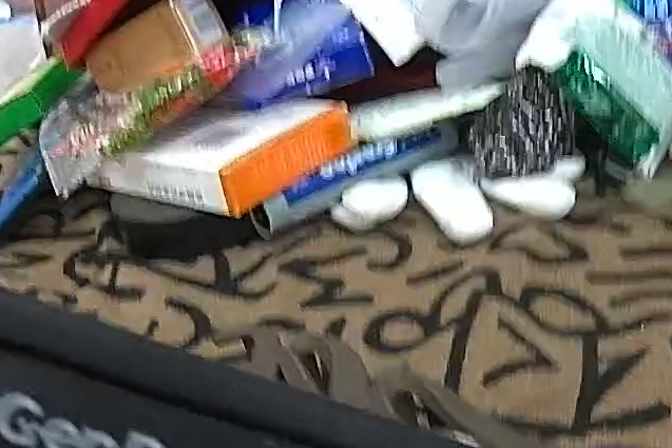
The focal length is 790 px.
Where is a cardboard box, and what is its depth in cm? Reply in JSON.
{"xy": [222, 160], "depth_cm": 27.7}
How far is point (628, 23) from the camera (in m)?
0.311
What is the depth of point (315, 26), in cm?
30.6
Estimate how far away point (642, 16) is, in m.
0.340
